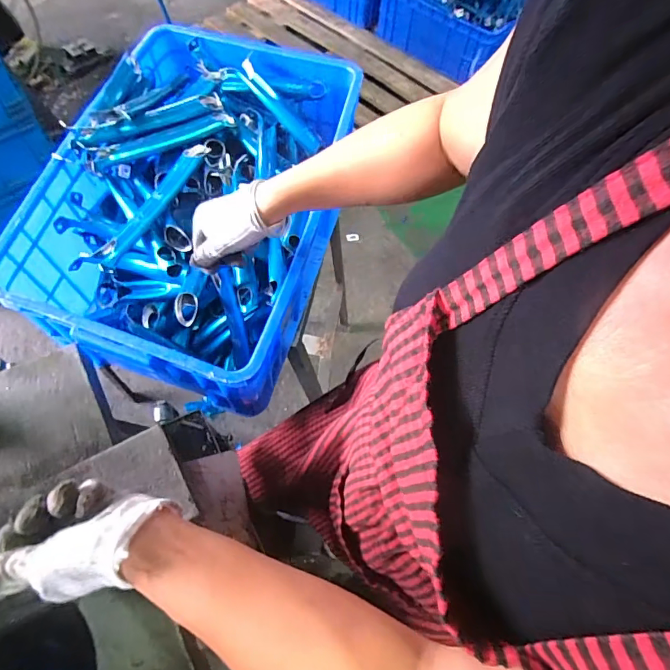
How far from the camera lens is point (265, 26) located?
72.65 inches

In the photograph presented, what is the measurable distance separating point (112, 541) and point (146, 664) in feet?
0.636

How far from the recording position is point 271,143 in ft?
2.253

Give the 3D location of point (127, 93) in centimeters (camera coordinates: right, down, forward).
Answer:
(-29.9, -34.6, 62.9)

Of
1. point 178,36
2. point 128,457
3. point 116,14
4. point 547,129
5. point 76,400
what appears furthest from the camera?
point 116,14

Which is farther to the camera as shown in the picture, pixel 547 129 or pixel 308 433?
pixel 308 433

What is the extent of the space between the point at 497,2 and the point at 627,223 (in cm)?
179.5

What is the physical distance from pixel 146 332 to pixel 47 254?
0.591 feet

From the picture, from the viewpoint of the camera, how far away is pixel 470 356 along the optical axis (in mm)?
226

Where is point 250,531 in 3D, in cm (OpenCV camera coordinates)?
(-10.3, 23.7, 53.0)

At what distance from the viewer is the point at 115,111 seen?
0.576 meters

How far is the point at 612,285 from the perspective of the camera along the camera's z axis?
0.550ft

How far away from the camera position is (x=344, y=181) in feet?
1.393

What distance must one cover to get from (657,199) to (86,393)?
1.697 ft

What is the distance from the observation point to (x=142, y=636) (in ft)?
1.296

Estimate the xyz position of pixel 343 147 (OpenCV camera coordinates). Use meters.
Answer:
(0.007, -0.176, 0.423)

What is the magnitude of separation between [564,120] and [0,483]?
0.553 meters

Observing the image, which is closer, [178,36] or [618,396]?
[618,396]

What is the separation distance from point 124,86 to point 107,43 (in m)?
1.757

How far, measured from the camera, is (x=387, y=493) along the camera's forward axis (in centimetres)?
34.7

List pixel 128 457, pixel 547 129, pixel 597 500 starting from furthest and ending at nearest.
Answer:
pixel 128 457
pixel 547 129
pixel 597 500

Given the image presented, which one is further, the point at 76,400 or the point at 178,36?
the point at 178,36

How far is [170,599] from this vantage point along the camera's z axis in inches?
10.89
